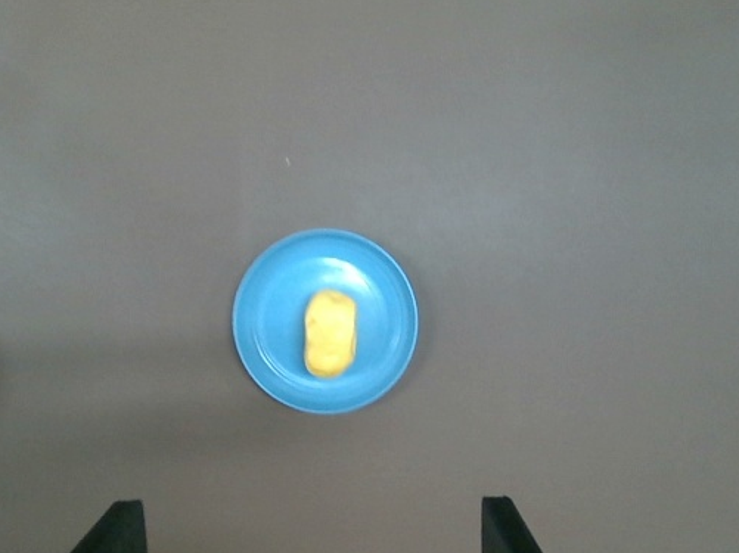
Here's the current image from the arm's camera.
Counting only the direction the gripper points, the potato is ahead of the jaw tips by 0.417 metres.
